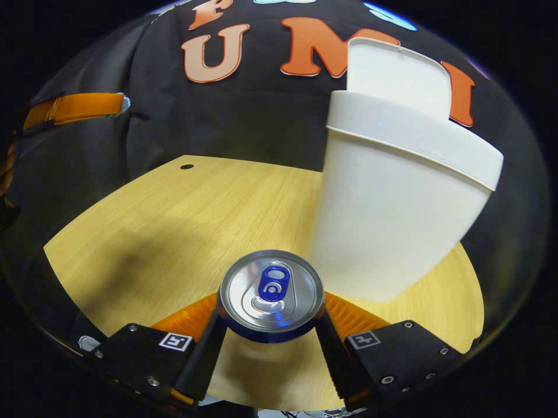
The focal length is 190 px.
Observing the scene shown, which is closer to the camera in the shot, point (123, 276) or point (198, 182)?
point (123, 276)

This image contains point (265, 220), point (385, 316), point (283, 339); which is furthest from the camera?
point (265, 220)

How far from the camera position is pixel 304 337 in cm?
14.8

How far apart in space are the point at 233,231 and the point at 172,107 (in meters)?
0.533

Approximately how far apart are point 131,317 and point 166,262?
0.347 feet

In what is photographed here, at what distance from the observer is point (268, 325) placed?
0.263 ft

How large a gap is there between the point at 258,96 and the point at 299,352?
0.642 m

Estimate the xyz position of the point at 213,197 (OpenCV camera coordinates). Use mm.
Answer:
(-132, -26, 356)

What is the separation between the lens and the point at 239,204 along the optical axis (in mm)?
343

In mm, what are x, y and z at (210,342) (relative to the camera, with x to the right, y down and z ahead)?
(-36, 83, 71)

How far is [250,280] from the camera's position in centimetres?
9.8

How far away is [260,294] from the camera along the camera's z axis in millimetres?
92

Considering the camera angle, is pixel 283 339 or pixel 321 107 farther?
pixel 321 107

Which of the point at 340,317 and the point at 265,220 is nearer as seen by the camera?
the point at 340,317

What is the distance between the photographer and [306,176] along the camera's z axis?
1.569 feet

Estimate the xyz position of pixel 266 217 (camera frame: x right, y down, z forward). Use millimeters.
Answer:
(-21, 16, 317)

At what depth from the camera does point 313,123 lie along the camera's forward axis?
478mm

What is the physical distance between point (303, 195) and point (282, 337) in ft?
1.112

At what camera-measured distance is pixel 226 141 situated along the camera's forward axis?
1.972 feet

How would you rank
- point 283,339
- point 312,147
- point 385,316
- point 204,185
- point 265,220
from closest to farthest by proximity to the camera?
point 283,339
point 385,316
point 265,220
point 204,185
point 312,147

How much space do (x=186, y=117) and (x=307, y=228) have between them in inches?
22.01

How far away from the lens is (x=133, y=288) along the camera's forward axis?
0.161m

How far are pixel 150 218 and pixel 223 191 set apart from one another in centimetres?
16.6
